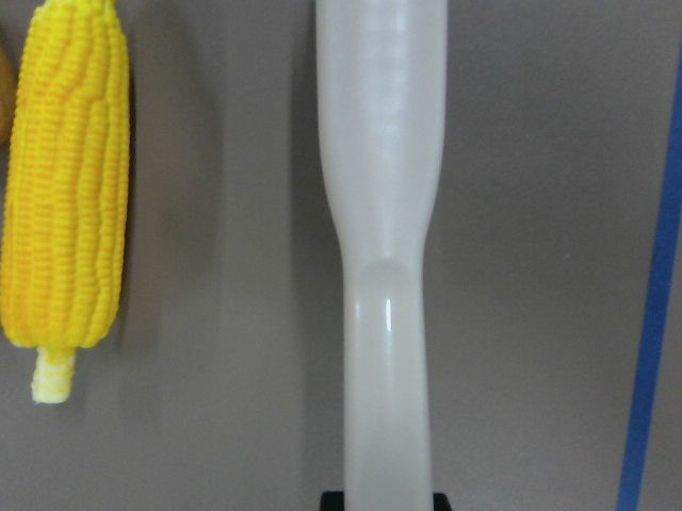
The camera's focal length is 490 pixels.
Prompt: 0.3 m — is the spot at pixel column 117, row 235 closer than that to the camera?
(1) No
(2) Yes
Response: 2

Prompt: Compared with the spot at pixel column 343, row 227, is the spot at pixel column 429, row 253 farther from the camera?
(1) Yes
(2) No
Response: 1

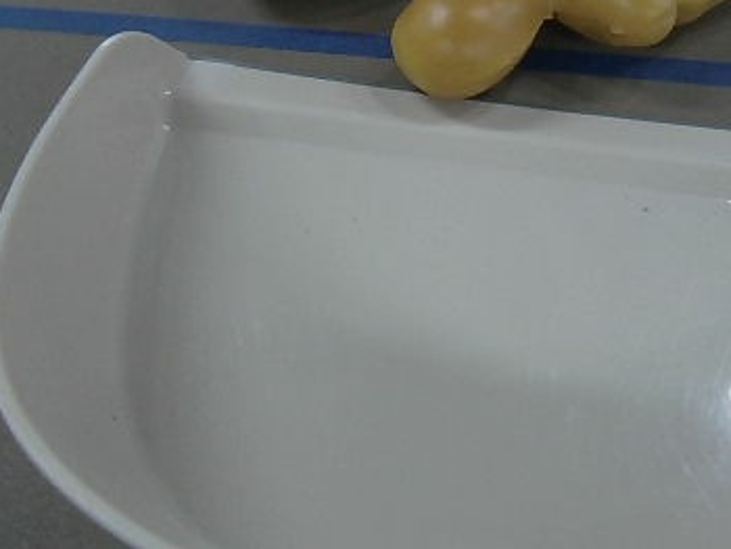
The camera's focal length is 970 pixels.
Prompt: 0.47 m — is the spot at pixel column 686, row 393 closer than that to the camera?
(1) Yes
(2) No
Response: 1

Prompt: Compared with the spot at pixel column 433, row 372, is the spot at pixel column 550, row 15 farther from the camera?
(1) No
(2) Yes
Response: 2

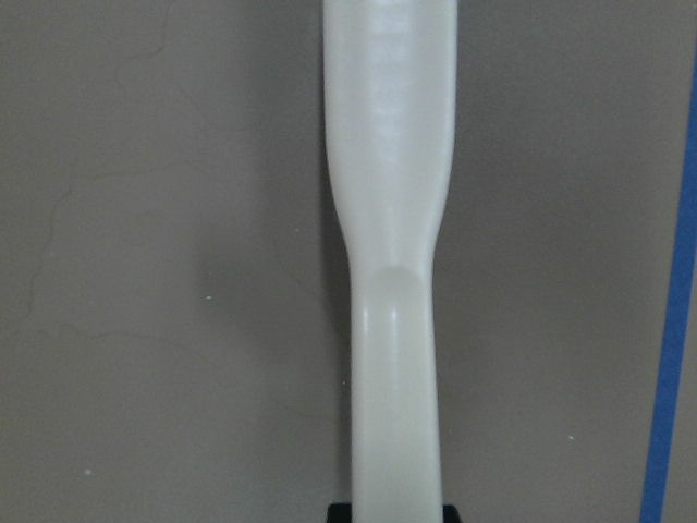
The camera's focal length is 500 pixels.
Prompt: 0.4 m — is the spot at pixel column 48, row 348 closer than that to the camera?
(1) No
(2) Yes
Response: 2

